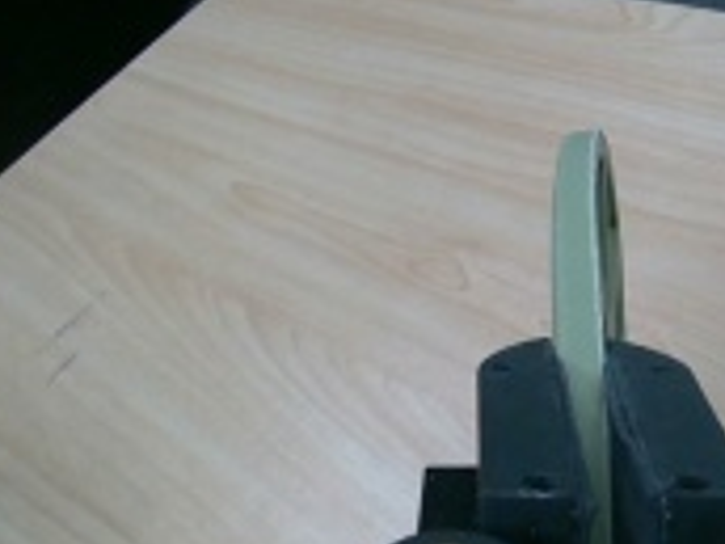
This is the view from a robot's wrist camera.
The z-distance from the camera to the spot at pixel x=212, y=385 is 37.8 centimetres.
In camera coordinates, the spot at pixel x=533, y=61 has a depth of 44.5 centimetres.
Looking through the camera, the spot at pixel x=516, y=137 is about 41.2 centimetres away.
The spot at pixel x=31, y=280 sits 47.5 centimetres from the camera.
In terms of distance to the camera, between the spot at pixel x=406, y=162 and the spot at pixel x=242, y=61 the larger belongs to the spot at pixel x=242, y=61.
The distance between the lens and the spot at pixel x=377, y=82 is 48.0 centimetres.
